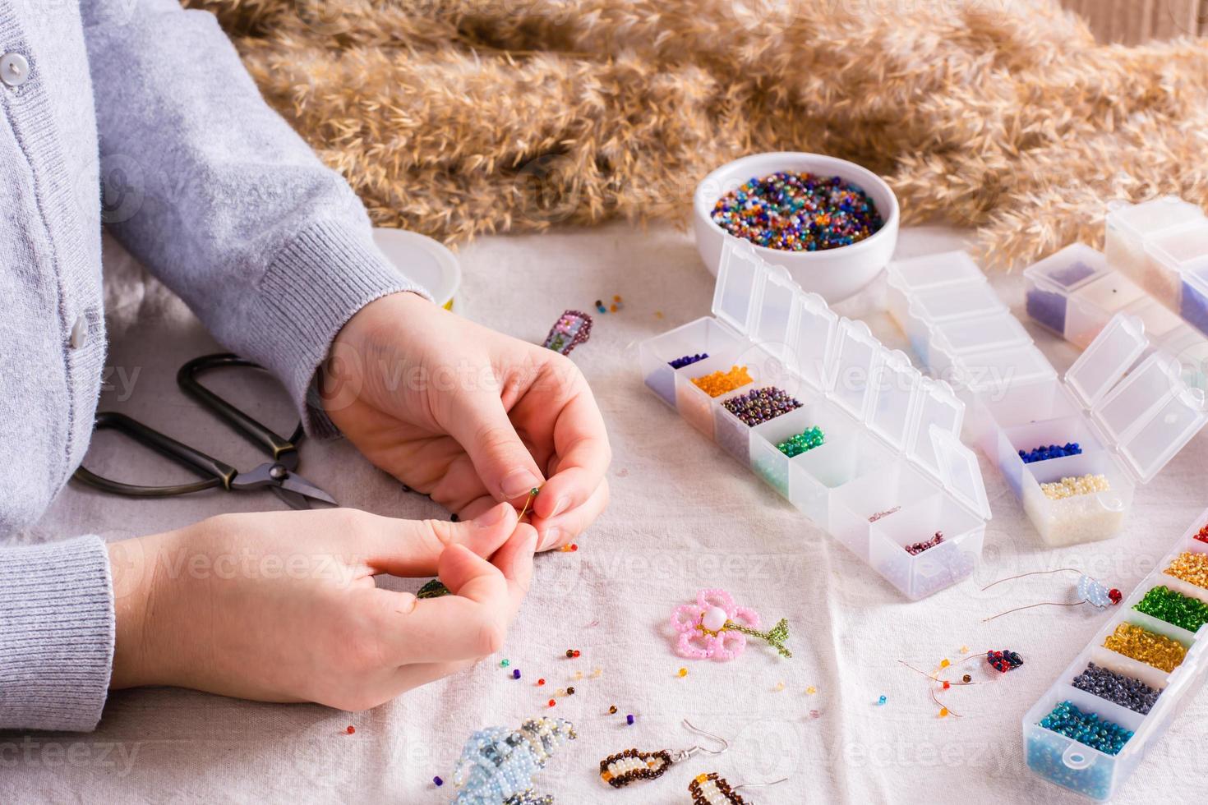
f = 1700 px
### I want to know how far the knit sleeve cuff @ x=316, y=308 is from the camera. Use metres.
About 0.625 m

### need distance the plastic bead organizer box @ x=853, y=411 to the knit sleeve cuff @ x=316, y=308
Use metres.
About 0.202 m

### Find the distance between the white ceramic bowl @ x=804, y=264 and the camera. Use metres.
About 0.689 m

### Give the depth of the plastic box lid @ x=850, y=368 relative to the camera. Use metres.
About 0.643 m

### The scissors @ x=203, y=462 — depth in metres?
About 0.623 m

